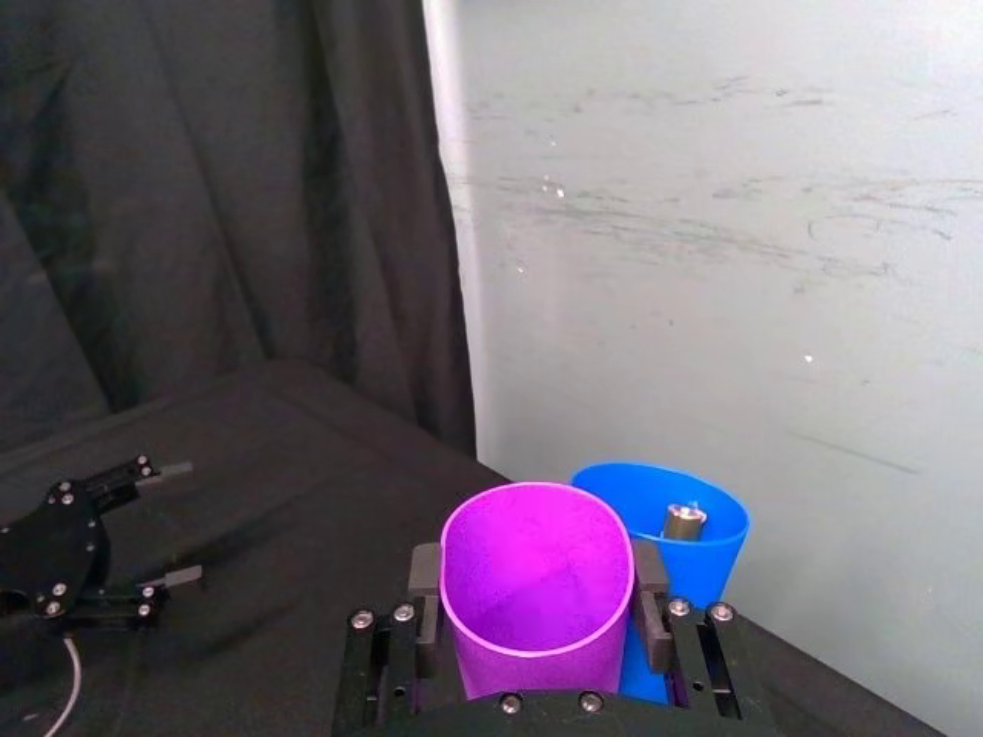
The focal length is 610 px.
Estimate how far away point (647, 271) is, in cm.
69.6
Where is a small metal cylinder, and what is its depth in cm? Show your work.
Location: (679, 521)
Edges: (664, 522), (705, 522)
Span in the image = 705 - 664 = 41 px
True span: about 1.9 cm
Distance from the camera = focal length * true span / span in the image = 610 * 1.9 / 41 = 28.3 cm
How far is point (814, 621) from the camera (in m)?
0.702
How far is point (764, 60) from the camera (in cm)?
52.2
